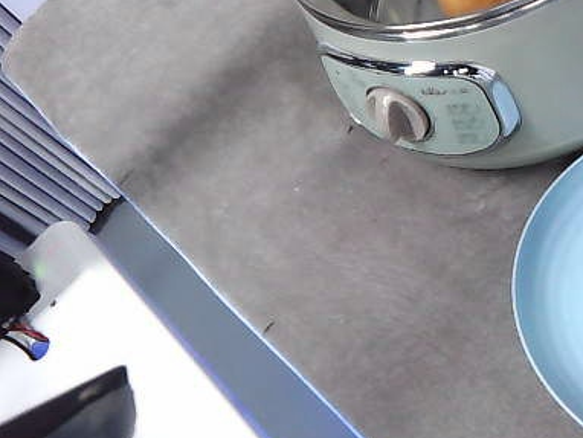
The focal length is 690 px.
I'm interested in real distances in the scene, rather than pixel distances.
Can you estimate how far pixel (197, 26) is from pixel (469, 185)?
34.6 centimetres
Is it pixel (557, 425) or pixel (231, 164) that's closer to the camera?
Pixel (557, 425)
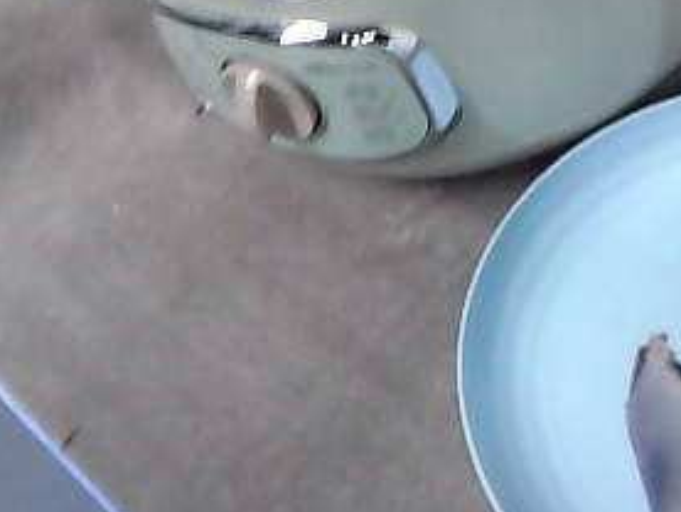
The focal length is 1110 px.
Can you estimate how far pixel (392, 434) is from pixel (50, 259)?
19.0 centimetres
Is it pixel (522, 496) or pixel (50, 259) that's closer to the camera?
Pixel (522, 496)
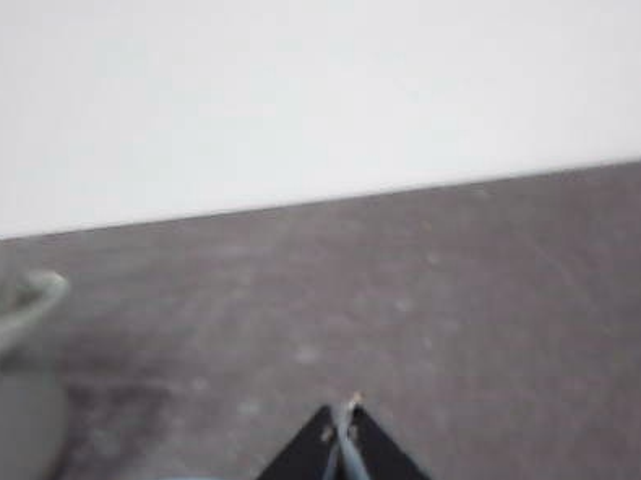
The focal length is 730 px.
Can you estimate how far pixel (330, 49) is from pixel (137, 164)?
26.0 centimetres
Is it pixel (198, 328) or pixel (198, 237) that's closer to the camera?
Pixel (198, 328)
